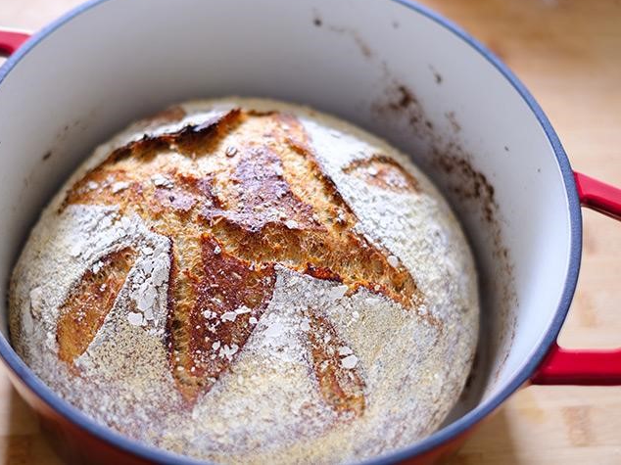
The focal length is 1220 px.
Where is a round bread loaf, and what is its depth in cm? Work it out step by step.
Position in the image: (252, 290)
Edge pixels: (21, 262), (475, 313)
Size in the image = √((475 - 21)² + (313 - 262)²) = 457 px
True size ≈ 20.5 cm
Distance from the camera = focal length · true size / size in the image = 1220 · 20.5 / 457 = 54.7 cm
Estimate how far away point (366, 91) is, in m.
0.651
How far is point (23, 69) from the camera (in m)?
0.569
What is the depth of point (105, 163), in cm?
59.9
